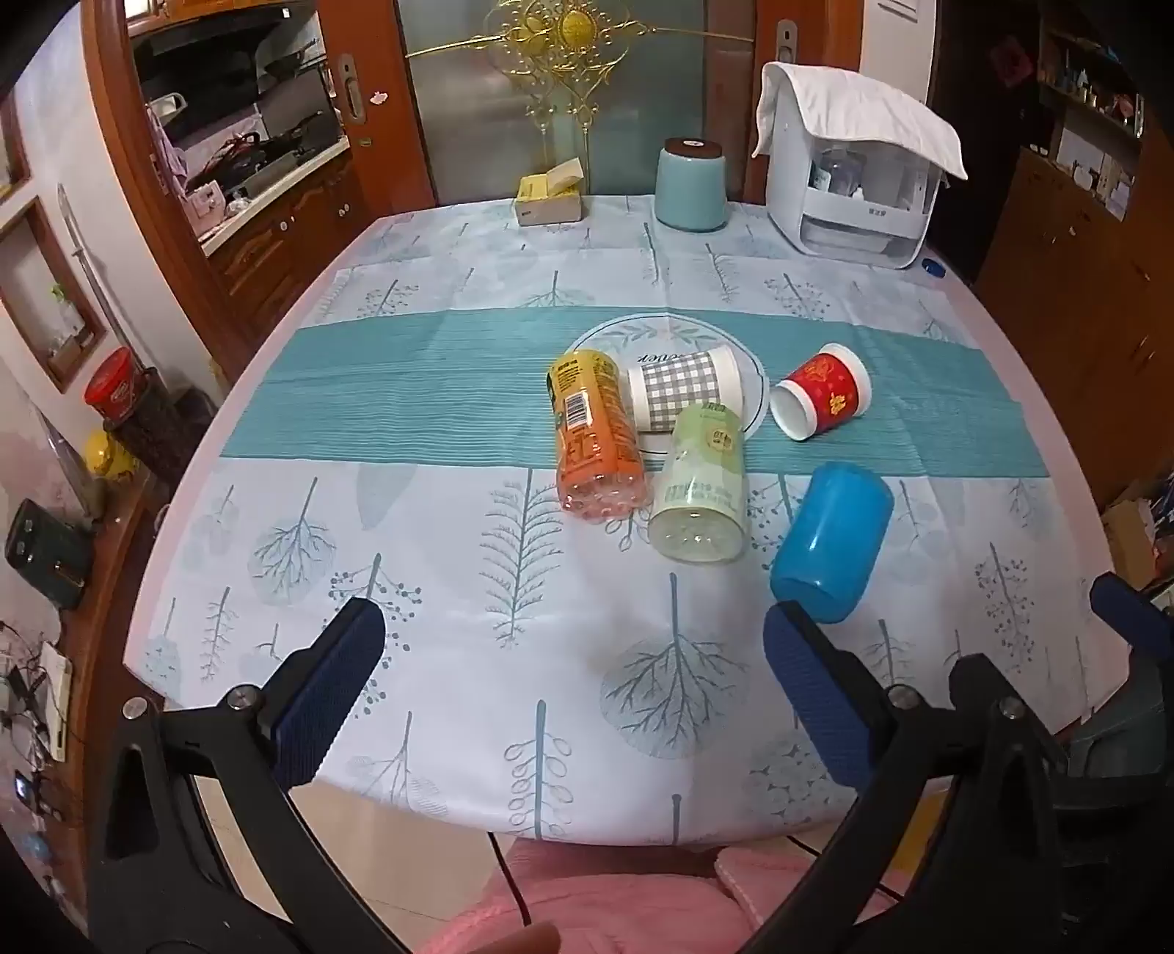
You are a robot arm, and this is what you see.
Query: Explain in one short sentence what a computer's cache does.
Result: A cache keeps frequently used data close at hand so that it can be accessed faster.
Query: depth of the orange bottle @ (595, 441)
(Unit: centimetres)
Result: 30.9 cm
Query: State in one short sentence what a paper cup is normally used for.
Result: A paper cup is normally used for holding drinks.
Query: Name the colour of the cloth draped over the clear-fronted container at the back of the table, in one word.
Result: White
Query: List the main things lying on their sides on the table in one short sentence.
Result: There are an orange bottle, a pale green bottle, a checked cup, a red cup and a blue cup-like container.
